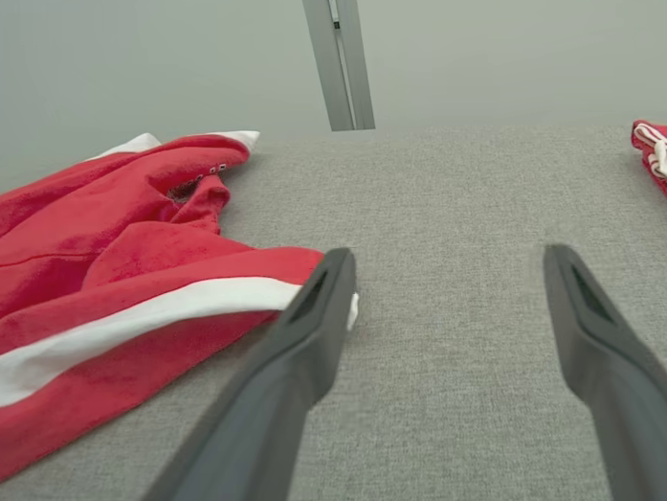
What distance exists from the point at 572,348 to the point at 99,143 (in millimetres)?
986

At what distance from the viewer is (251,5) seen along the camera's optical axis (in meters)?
0.72

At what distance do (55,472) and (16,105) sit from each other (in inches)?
34.77

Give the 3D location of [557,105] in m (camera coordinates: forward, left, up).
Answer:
(0.700, -0.358, 0.233)

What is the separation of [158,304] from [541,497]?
0.18 metres

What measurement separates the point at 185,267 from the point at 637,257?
0.24 meters

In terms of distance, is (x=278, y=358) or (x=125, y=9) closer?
(x=278, y=358)

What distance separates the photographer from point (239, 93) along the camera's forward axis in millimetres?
811

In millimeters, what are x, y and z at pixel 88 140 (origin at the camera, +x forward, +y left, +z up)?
(929, 430, 199)

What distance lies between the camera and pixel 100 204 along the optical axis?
310 mm

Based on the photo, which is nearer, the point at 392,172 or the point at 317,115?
the point at 392,172

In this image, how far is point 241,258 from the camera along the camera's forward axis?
9.99 inches

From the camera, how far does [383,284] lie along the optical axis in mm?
268

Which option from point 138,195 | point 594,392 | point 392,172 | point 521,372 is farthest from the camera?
point 392,172

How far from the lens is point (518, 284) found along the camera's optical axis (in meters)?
0.25

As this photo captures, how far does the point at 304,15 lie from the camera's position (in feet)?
2.34

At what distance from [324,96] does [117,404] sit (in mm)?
636

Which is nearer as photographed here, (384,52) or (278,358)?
(278,358)

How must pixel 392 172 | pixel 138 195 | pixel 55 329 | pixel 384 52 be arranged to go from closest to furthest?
pixel 55 329 → pixel 138 195 → pixel 392 172 → pixel 384 52

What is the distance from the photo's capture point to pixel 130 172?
329 mm

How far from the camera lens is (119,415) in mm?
242

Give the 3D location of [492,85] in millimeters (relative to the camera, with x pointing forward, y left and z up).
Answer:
(706, -250, 262)

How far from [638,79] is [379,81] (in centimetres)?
41.1
